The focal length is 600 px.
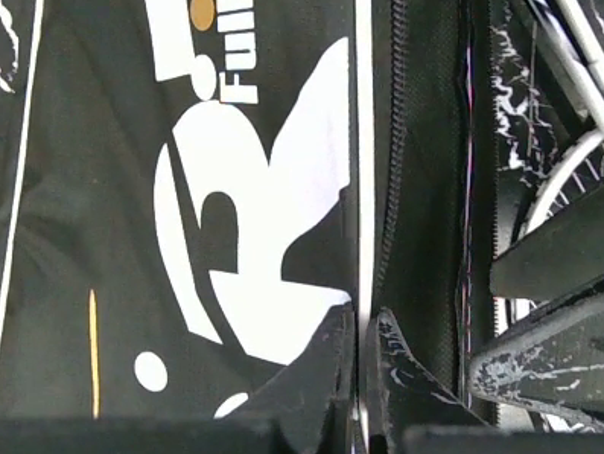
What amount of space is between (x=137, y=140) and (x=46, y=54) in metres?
0.063

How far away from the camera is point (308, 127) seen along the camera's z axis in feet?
0.518

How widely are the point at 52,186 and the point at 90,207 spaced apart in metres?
0.022

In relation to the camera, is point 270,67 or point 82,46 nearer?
point 270,67

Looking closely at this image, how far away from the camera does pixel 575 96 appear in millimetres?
248

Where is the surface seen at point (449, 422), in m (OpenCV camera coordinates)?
(0.020, 0.026, 0.077)

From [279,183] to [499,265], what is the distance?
0.260 feet

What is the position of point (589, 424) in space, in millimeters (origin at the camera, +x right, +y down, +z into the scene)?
(71, 49, 138)

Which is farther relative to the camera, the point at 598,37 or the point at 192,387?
the point at 598,37

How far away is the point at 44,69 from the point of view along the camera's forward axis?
0.834 feet

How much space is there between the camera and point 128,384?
0.243 meters

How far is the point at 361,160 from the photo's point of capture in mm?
128

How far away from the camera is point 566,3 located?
0.784ft

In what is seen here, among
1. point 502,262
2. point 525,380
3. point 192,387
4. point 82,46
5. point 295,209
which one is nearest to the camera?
point 525,380

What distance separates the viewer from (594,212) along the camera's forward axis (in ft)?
0.573

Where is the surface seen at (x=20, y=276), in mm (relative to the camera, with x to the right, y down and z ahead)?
(-120, 21, 268)

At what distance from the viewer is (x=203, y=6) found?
0.620 ft

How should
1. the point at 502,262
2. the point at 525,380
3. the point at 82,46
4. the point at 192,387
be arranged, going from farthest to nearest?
the point at 82,46
the point at 192,387
the point at 502,262
the point at 525,380

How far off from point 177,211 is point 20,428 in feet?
0.592

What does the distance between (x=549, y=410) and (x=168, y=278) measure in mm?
139

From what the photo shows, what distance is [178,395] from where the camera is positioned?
226 millimetres

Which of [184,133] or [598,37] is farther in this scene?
[598,37]

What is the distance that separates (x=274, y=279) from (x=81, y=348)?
120 mm
